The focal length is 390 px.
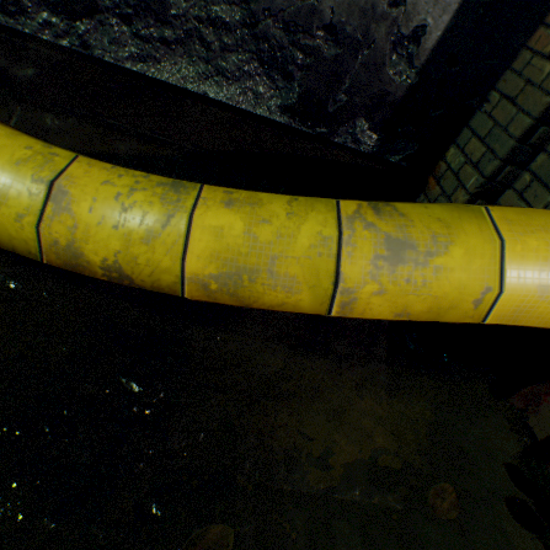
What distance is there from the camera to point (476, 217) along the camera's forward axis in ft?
4.16

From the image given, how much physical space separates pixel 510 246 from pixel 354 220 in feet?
1.50

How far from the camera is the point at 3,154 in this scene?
1.17 metres

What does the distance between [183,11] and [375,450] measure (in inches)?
76.8

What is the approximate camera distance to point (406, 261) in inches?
47.5

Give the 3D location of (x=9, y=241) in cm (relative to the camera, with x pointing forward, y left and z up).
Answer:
(123, 87, 11)

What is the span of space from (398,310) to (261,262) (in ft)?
1.52

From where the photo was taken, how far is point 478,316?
4.29 ft

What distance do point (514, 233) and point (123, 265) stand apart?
1210mm

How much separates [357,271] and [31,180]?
104 centimetres

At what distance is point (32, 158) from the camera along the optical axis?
3.93ft

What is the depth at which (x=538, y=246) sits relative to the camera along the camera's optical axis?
1.22 metres

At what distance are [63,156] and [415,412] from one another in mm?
1697

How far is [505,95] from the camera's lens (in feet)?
5.69

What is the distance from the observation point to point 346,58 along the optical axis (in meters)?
1.75

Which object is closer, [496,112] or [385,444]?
[385,444]

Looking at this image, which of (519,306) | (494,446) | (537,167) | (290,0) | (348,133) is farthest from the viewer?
(348,133)

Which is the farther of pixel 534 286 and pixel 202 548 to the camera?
pixel 534 286

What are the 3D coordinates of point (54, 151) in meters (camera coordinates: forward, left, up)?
(1.24, 0.73, 0.41)

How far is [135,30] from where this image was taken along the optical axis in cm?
163

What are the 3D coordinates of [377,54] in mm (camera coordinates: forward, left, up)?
(1747, -461, 1006)

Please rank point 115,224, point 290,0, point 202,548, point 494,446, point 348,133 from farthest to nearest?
1. point 348,133
2. point 494,446
3. point 290,0
4. point 115,224
5. point 202,548

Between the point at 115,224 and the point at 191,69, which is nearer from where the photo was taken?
the point at 115,224
